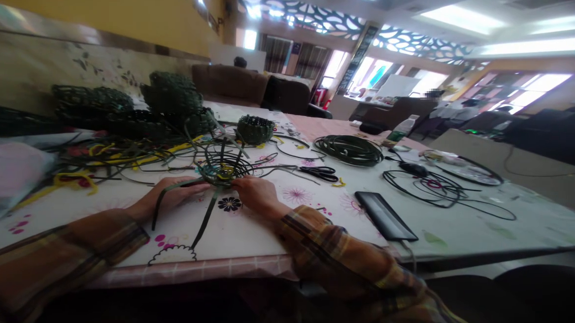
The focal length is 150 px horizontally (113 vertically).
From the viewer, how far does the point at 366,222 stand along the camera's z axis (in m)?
0.375

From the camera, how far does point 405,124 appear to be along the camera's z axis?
2.865 feet

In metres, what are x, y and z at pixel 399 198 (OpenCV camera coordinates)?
(0.331, 0.151, 0.504)

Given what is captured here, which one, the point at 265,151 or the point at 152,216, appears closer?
the point at 152,216

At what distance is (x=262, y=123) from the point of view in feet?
2.100

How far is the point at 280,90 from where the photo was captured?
65.52 inches

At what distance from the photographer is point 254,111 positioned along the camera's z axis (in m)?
1.028

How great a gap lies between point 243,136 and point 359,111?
4.288 meters

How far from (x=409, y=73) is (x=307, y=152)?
24.464ft

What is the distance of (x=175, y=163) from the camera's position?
40.0 cm

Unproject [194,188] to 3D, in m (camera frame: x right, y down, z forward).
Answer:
(-0.183, 0.070, 0.273)

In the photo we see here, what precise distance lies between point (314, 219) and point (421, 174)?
65.6cm

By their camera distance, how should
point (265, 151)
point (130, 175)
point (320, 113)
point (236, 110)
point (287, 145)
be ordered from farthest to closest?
point (320, 113) → point (236, 110) → point (287, 145) → point (265, 151) → point (130, 175)

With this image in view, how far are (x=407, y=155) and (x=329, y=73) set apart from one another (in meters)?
6.236

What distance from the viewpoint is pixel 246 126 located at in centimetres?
55.8

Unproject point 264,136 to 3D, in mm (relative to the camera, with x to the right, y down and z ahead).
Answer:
(-92, -125, 598)

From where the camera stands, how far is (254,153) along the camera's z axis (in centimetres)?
55.7

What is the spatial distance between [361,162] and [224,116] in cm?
72.4

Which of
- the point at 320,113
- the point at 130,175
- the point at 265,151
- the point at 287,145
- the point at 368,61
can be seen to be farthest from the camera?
the point at 368,61

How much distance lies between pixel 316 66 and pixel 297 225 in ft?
21.480

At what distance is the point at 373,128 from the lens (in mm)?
1169

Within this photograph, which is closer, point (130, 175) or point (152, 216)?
point (152, 216)
